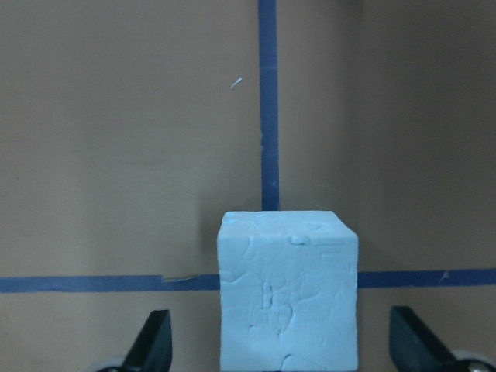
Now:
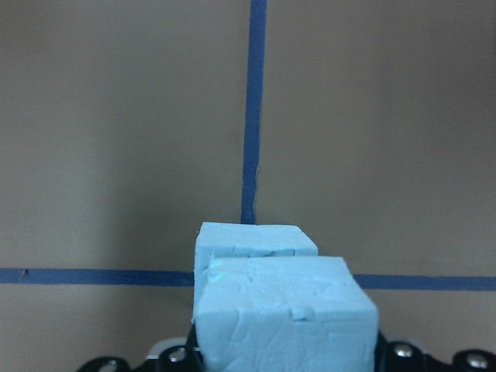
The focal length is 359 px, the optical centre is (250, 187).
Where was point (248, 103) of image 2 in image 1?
out of view
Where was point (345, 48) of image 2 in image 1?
out of view
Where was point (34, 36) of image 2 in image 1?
[466, 12]
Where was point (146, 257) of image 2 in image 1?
out of view
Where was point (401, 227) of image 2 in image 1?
out of view
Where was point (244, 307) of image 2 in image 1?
moved
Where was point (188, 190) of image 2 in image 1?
out of view
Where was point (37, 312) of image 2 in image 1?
[453, 316]
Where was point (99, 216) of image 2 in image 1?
out of view
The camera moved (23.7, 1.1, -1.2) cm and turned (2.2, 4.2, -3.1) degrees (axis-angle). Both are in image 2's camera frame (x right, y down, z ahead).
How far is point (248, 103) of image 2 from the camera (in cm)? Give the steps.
Same point in image 1: out of view, so can't triangulate
Estimated depth ≈ 22.6 cm
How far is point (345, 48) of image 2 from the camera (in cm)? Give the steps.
Same point in image 1: out of view, so can't triangulate
Estimated depth ≈ 22.6 cm
